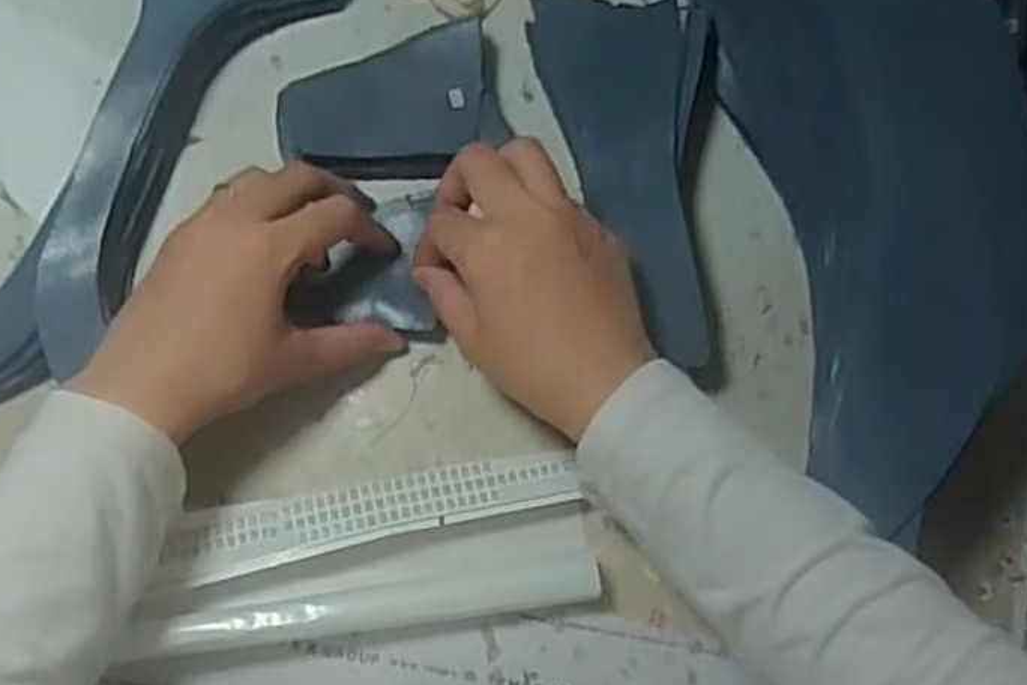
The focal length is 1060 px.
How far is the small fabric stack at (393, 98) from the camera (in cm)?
47.6
